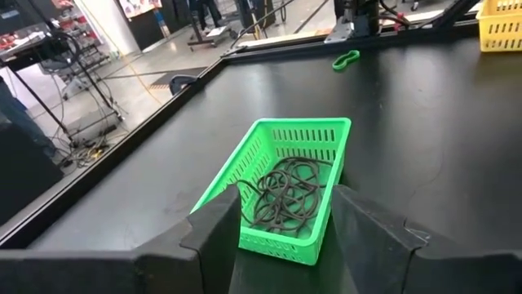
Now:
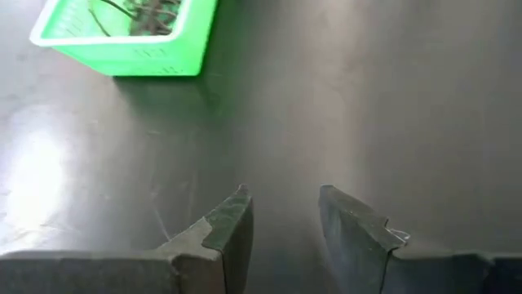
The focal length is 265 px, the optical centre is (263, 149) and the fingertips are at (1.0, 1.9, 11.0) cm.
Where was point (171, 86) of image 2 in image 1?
[287, 267]
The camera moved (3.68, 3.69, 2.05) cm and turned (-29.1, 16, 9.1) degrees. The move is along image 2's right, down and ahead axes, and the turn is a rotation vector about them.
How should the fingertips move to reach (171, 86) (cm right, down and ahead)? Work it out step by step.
In image 1: (287, 267)
Lens distortion: small
Corrected for the turn = (287, 267) rotated by (29.1, -16, -9.1) degrees = (219, 126)
Parallax in x = 219 - 171 = 48 px
Pixels from centre = 219 - 263 = -44 px
Depth = (focal length * move right - pixels from centre * move ahead) / parallax = (265 * 3.68 - (-44) * 2.05) / 48 = (975.2 - (-90.2)) / 48 = 1065.4 / 48 = 22.2 cm
Right of the camera = (x - centre x) * depth / focal length = (171 - 263) * 22.2 / 265 = -7.7 cm
Down from the camera = (y - centre y) * depth / focal length = (86 - 149) * 22.2 / 265 = -5.3 cm
Offset = (right, down, depth) - fingertips = (-7.7, -5.3, 22.2) - (1.0, 1.9, 11.0) = (-8.7, -7.2, 11.2) cm
Between the fingers? no
